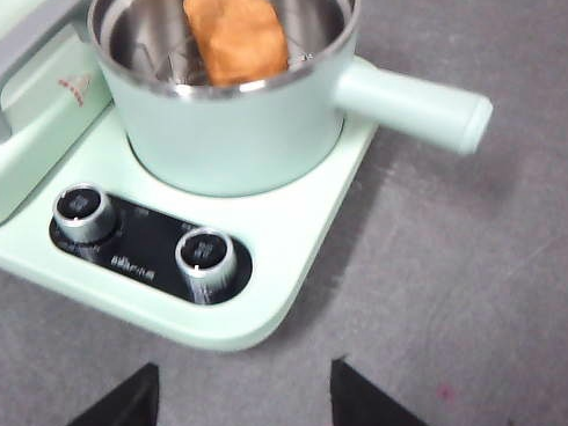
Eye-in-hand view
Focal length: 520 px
Right now, the potato @ [234, 30] is 9 inches from the gripper tips.
